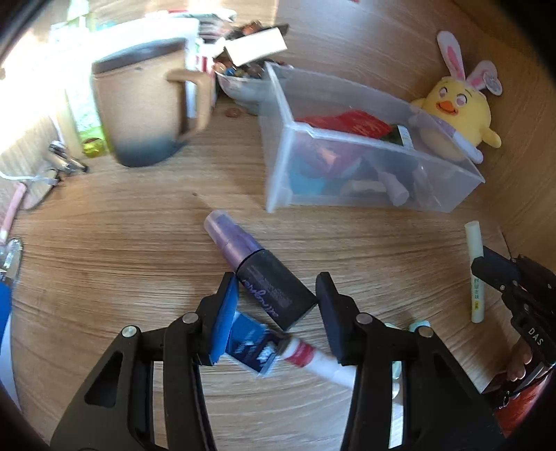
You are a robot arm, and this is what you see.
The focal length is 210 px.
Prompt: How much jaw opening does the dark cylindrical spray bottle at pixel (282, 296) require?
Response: Approximately 0.9 in.

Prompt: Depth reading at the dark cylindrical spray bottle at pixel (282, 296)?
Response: It's 4.0 in away.

